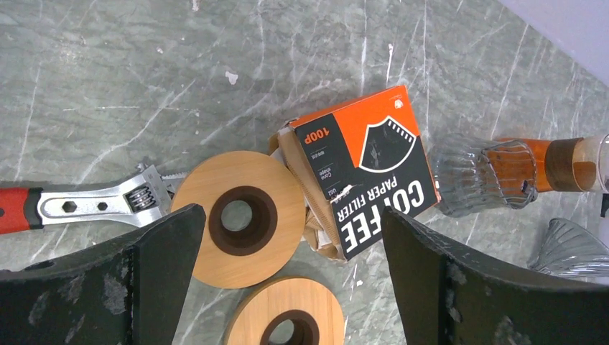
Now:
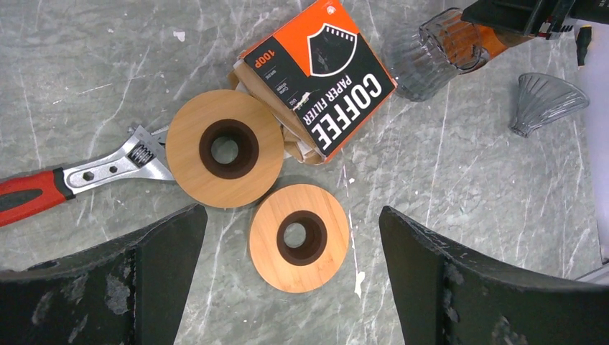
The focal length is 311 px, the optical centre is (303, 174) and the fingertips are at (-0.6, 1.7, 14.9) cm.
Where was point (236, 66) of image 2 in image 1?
[283, 133]
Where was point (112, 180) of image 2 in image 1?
[96, 218]
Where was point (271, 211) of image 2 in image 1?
[266, 303]
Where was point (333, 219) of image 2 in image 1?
[330, 329]
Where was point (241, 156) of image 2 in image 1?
[253, 228]
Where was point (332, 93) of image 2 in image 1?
[374, 192]
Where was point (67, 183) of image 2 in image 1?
[39, 209]
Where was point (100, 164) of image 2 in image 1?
[90, 196]
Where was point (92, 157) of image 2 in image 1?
[83, 183]
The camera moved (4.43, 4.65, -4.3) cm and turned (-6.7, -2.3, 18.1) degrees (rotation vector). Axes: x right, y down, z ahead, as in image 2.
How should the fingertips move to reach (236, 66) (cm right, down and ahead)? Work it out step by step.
In image 1: (283, 133)
Lens distortion: small
Without the rotation = (283, 133) rotated by (6.7, 2.3, -18.1) degrees = (277, 103)
Disparity in x = 277 − 236 = 41 px
Pixels from centre = 277 − 303 = -26 px
Depth = (focal length × move right − pixels from centre × move ahead) ÷ disparity = (311 × 4.43 − (-26) × (-4.3)) ÷ 41 = (1377.73 − 111.8) ÷ 41 = 1265.93 ÷ 41 = 30.9 cm
Right of the camera = (x − centre x) × depth ÷ focal length = (236 − 303) × 30.9 ÷ 311 = -6.7 cm
Down from the camera = (y − centre y) × depth ÷ focal length = (66 − 174) × 30.9 ÷ 311 = -10.7 cm
From the fingertips = (right, down, depth) − fingertips = (-6.7, -10.7, 30.9) − (-0.6, 1.7, 14.9) = (-6.1, -12.4, 16.0) cm
Between the fingers? no
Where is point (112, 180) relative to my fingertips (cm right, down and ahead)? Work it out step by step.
In image 1: (96, 218)
Lens distortion: small
Without the rotation = (96, 218) rotated by (6.7, 2.3, -18.1) degrees = (134, 239)
Disparity in y = 239 − 180 = 59 px
Pixels from centre = 239 − 174 = 65 px
Depth = (focal length × move down − pixels from centre × move ahead) ÷ disparity = (311 × 4.65 − 65 × (-4.3)) ÷ 59 = (1446.15 − (-279.5)) ÷ 59 = 1725.65 ÷ 59 = 29.2 cm
Right of the camera ≈ -18.1 cm
Down from the camera ≈ 0.5 cm
From the fingertips = (right, down, depth) − fingertips = (-18.1, 0.5, 29.2) − (-0.6, 1.7, 14.9) = (-17.5, -1.2, 14.3) cm
Between the fingers? no
